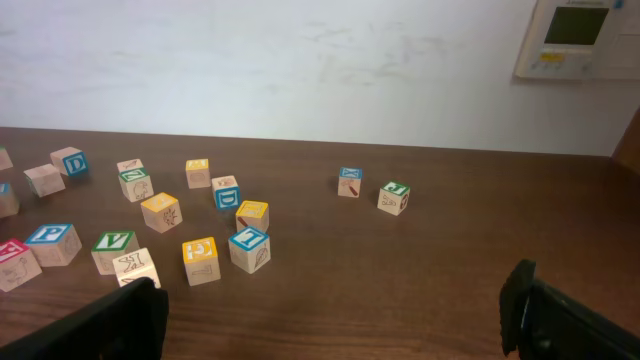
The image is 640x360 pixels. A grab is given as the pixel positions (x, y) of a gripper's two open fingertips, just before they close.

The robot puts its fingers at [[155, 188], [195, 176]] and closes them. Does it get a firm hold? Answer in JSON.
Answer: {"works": false, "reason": "finger_hits_object"}

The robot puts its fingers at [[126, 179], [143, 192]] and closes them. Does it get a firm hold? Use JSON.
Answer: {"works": false, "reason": "too_narrow"}

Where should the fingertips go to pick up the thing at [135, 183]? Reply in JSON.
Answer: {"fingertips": [[113, 191], [155, 180]]}

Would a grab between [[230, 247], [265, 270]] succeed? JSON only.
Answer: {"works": true}

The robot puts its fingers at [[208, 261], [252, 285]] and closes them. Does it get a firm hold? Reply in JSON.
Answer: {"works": false, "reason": "slips"}

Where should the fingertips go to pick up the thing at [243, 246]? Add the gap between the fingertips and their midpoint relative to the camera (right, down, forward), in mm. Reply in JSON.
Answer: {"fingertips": [[224, 245], [282, 262]], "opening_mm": 70, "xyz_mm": [-69, 80, 345]}

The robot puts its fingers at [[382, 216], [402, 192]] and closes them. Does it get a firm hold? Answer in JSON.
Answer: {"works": true}

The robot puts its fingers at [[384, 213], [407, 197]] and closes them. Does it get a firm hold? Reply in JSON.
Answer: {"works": true}

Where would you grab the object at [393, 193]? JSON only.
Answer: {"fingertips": [[376, 196], [410, 211]]}

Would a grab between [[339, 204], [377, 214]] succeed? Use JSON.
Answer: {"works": false, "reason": "misses"}

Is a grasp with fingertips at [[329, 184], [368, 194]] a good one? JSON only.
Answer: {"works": true}

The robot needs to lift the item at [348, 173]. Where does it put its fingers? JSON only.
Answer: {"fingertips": [[333, 184], [366, 192]]}

